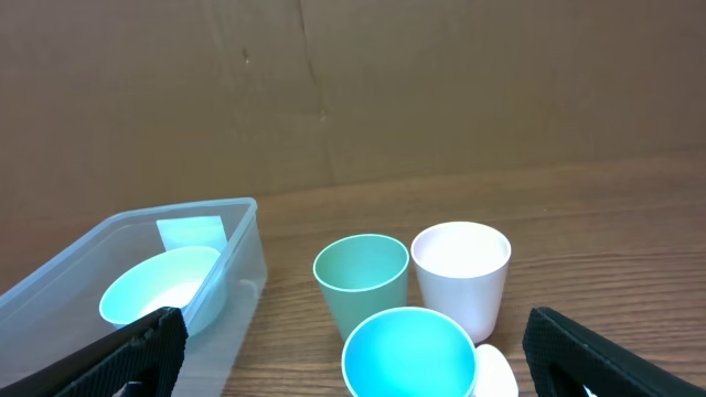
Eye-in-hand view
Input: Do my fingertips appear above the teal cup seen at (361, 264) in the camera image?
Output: no
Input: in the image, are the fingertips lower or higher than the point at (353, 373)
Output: higher
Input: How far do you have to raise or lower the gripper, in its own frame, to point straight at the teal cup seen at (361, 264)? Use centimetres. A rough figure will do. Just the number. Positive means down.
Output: 12
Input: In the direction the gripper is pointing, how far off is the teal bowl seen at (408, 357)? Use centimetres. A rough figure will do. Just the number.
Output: 10
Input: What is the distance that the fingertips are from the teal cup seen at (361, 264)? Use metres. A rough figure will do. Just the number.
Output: 0.24
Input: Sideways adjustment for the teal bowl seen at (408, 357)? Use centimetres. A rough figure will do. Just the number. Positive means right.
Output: 4
